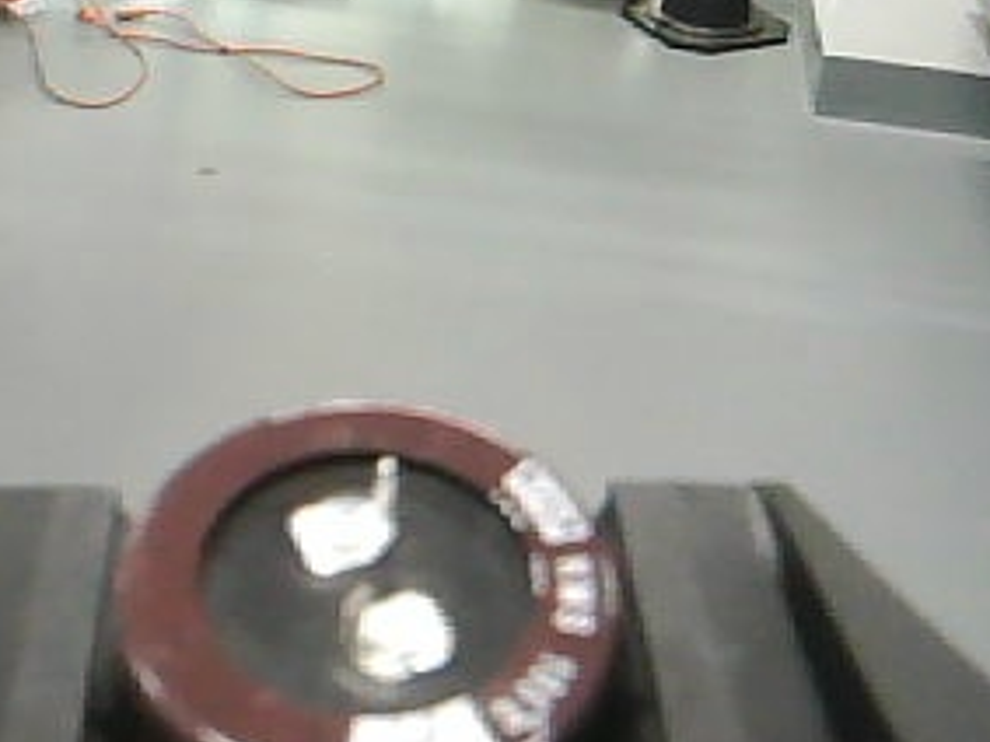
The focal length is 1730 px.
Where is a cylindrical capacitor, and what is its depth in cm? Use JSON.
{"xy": [365, 589], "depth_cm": 9.8}
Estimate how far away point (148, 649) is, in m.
0.09
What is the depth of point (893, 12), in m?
2.71
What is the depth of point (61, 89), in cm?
277.5
